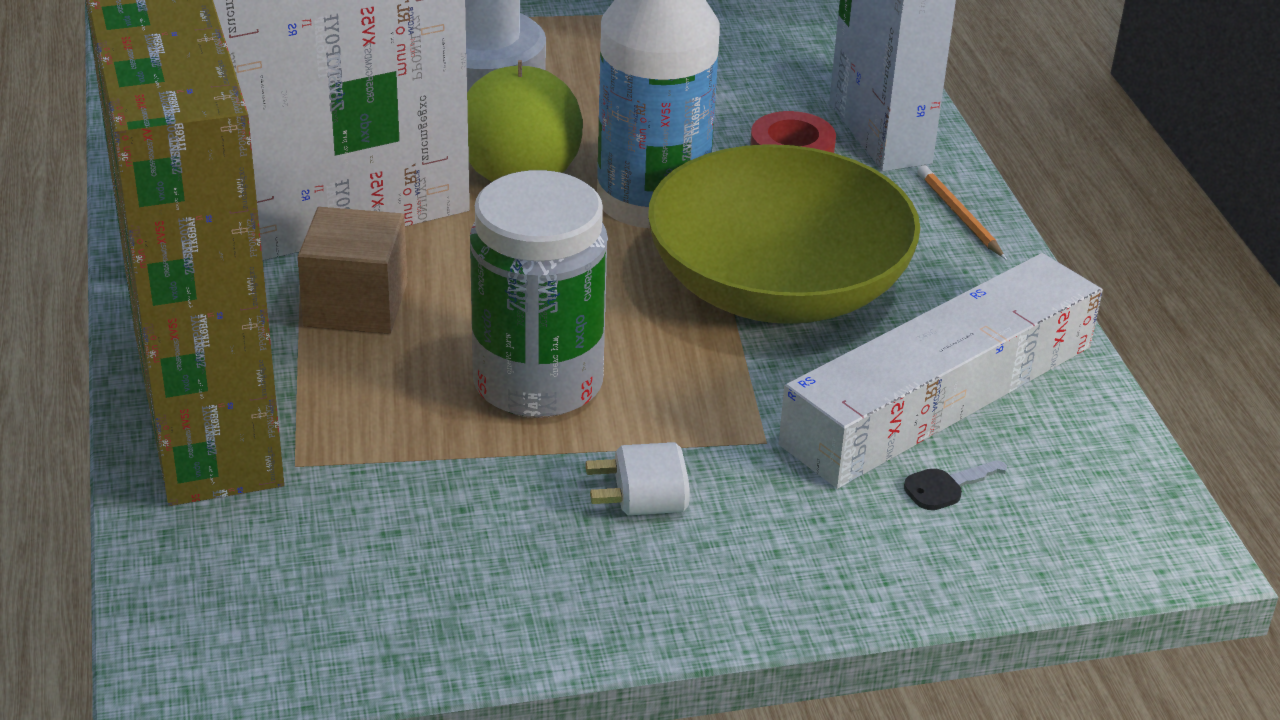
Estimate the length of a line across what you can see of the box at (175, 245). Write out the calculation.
True size: about 6.1 cm
Opposite edges: (123, 253), (259, 233)
Size in the image = sqrt((259 - 123)^2 + (253 - 233)^2) = 137 px
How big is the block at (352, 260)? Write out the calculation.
True size: about 6.6 cm
Opposite edges: (347, 329), (356, 210)
Size in the image = sqrt((356 - 347)^2 + (329 - 210)^2) = 119 px
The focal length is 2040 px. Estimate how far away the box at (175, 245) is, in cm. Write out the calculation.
Distance = focal length * true size / size in the image = 2040 * 6.1 / 137 = 90.8 cm
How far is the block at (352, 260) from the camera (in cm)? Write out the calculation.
Distance = focal length * true size / size in the image = 2040 * 6.6 / 119 = 113.1 cm
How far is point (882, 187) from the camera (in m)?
1.18
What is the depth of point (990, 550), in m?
1.00
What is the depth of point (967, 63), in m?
2.98
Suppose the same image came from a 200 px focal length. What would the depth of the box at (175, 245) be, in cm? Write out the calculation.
Distance = focal length * true size / size in the image = 200 * 6.1 / 137 = 8.9 cm
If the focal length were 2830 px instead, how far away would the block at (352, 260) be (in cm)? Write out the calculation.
Distance = focal length * true size / size in the image = 2830 * 6.6 / 119 = 157.0 cm
